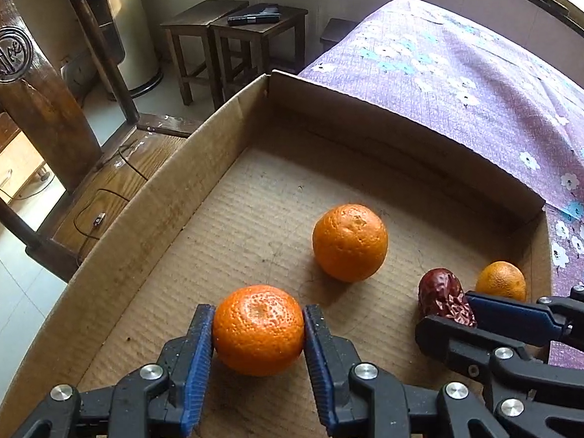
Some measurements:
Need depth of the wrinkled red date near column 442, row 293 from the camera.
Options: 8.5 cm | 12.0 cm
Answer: 12.0 cm
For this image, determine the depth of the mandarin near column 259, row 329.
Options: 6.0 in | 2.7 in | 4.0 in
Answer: 4.0 in
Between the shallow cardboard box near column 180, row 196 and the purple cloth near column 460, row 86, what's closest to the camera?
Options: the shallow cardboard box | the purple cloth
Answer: the shallow cardboard box
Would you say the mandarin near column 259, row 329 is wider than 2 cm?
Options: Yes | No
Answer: Yes
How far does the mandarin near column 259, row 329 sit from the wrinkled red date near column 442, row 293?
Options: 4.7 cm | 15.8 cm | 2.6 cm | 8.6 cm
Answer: 8.6 cm
